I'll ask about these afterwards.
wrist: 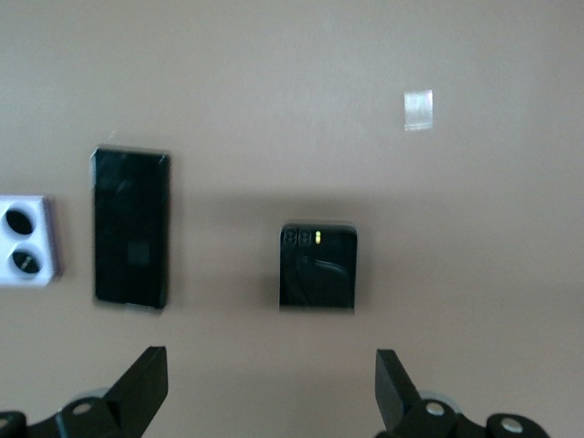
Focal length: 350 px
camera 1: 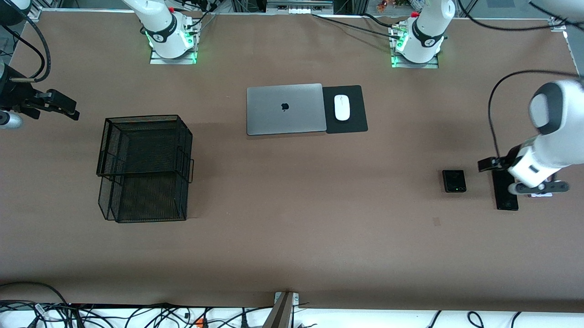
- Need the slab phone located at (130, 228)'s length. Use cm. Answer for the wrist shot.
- 15.1 cm
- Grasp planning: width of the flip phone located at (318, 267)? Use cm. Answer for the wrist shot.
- 6.9 cm
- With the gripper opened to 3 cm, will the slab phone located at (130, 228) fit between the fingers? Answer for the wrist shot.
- nope
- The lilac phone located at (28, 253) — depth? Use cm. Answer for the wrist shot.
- 34.2 cm
